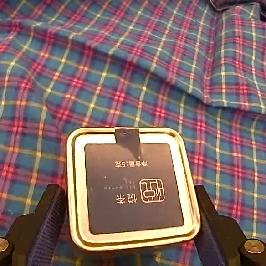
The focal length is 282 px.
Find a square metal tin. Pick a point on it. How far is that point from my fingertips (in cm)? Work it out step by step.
Where the fingertips would meet: at (122, 191), depth ≈ 13.1 cm
Square metal tin: at (132, 188), depth ≈ 9.9 cm
Ahead = object depth - fingertip depth = 9.9 - 13.1 = -3.2 cm
Right of the fingertips ≈ 0.4 cm
Down from the fingertips ≈ -1.0 cm
Total distance = √(ahead² + right² + down²) = √((-3.2)² + 0.4² + (-1.0)²) = 3.4 cm
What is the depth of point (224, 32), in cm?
23.3
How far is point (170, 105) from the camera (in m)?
0.191
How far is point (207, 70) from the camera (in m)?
0.216
